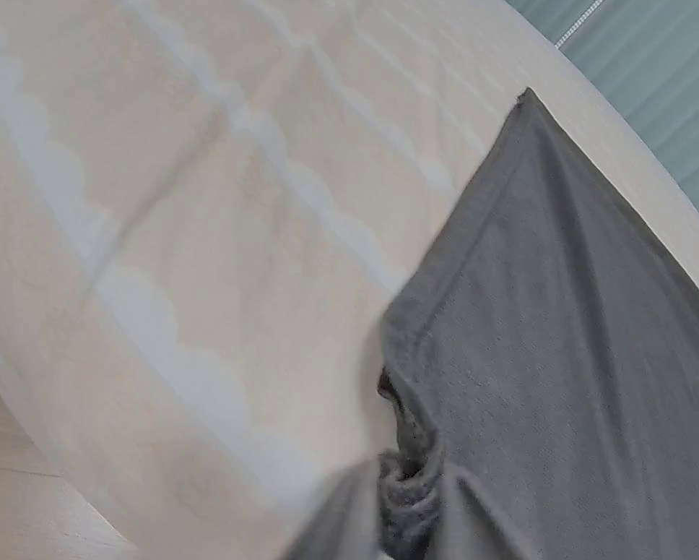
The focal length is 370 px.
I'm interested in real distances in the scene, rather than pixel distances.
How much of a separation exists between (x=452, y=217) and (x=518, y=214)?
48 mm

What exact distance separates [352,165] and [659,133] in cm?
169.1

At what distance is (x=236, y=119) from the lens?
0.14 meters

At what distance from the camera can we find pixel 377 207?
155mm

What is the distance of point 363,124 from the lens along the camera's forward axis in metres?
0.18

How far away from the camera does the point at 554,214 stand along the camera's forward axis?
8.59 inches

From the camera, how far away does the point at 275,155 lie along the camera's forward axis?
0.14 m

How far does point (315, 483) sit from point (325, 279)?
0.207ft

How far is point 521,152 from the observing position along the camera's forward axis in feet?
0.80

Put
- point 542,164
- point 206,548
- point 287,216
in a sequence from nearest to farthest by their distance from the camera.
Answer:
point 206,548
point 287,216
point 542,164

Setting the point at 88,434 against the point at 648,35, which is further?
the point at 648,35

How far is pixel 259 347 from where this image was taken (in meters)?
0.10

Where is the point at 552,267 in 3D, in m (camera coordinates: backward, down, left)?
(-0.182, -0.007, -0.109)

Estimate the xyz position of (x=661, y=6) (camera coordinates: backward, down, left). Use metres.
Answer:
(-0.919, -1.069, -1.152)

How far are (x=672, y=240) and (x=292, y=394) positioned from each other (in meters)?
0.61

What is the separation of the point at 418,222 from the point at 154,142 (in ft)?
0.36

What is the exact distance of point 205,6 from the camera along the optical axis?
0.17 metres

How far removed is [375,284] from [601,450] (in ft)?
0.40

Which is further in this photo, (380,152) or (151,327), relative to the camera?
(380,152)

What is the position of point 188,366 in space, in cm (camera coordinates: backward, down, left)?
(-9.5, 2.3, 4.3)

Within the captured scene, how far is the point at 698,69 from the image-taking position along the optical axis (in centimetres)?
94.2

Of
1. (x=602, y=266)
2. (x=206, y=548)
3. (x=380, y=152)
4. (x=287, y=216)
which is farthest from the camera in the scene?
(x=602, y=266)

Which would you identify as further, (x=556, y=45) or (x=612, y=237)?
(x=556, y=45)
